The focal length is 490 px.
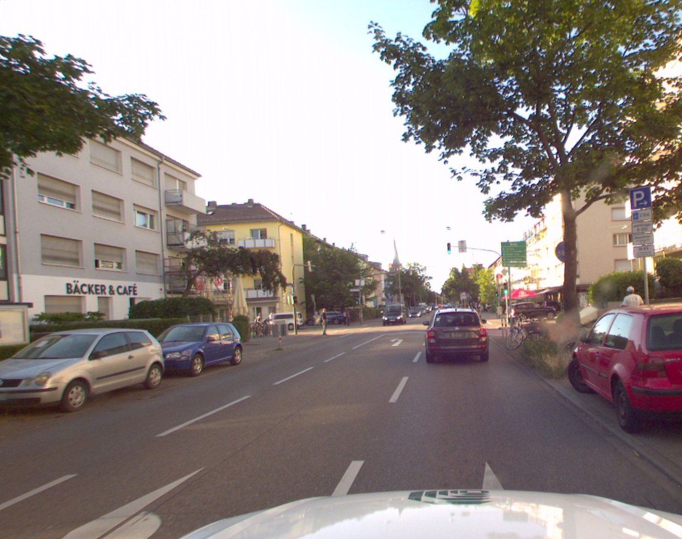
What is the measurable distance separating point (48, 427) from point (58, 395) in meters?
1.28

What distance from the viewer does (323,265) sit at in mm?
61441

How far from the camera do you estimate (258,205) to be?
208 ft

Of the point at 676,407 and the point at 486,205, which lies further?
the point at 486,205

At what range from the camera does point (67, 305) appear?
90.8 feet

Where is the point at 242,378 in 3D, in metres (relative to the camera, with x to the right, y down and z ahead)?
(-2.34, 2.75, 13.08)

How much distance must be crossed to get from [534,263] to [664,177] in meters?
64.5

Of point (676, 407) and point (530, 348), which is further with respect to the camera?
point (530, 348)

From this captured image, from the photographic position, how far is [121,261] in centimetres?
3195

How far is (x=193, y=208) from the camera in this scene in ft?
123

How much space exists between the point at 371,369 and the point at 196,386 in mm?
4043

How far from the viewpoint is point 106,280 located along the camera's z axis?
30.2m

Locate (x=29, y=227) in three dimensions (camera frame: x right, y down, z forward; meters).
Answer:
(-13.45, -1.72, 25.69)

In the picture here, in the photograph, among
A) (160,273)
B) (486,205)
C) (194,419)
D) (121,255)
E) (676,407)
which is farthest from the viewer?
(160,273)

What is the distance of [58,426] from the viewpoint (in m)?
8.72

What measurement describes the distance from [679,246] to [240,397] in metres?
25.7

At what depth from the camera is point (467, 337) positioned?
11964 millimetres

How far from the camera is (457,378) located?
9911mm

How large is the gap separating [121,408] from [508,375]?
750 cm

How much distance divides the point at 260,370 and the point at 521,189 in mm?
8732

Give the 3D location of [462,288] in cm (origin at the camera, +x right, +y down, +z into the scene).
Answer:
(1704, 256, 6588)

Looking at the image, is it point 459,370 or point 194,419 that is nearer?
point 194,419

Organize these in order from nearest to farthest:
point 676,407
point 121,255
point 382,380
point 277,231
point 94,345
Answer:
point 676,407 → point 382,380 → point 94,345 → point 121,255 → point 277,231
